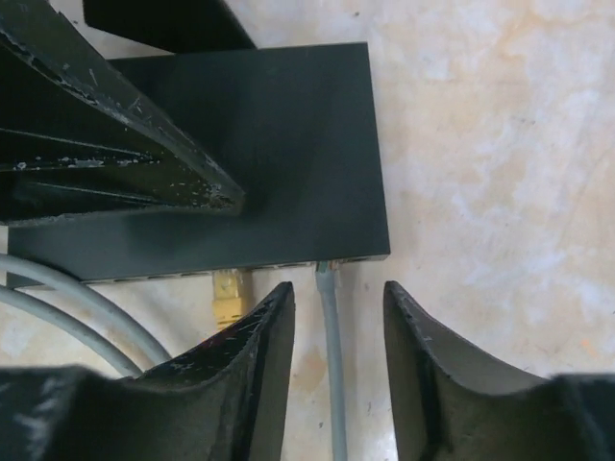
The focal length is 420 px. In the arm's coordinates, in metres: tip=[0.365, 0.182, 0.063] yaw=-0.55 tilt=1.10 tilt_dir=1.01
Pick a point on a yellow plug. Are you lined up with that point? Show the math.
Yellow plug: at (230, 303)
Going straight down, the gripper lands at: (339, 299)
Offset right in the picture ≈ -0.047 m
Offset up in the picture ≈ -0.003 m
Picture right, in the arm's axes = (cos(yaw), sin(yaw)) = (cos(-0.55), sin(-0.55)) = (0.853, -0.523)
Picture up, in the arm's axes = (-sin(yaw), cos(yaw)) = (0.523, 0.853)
Move = offset right × picture right + offset up × picture up = -0.047 × (0.853, -0.523) + (-0.003) × (0.523, 0.853) = (-0.042, 0.022) m
New position = tip + move = (0.365, 0.182) + (-0.042, 0.022) = (0.323, 0.204) m
Distance to move = √((-0.042)² + 0.022²) = 0.047 m
Lined up (within 0.02 m)? 0.047 ≥ 0.02, so no
